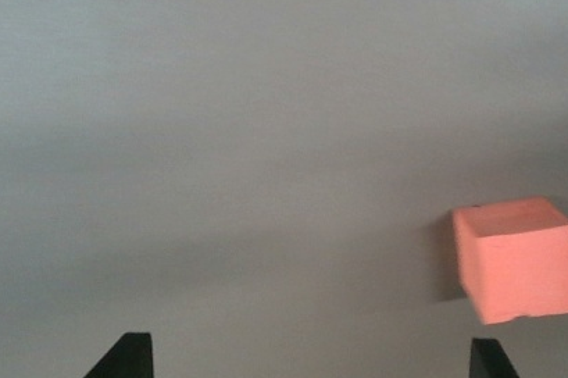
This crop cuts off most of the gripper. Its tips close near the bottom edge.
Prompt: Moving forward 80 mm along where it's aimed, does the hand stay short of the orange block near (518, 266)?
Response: yes

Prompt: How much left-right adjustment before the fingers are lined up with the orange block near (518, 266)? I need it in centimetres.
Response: right 11.3 cm

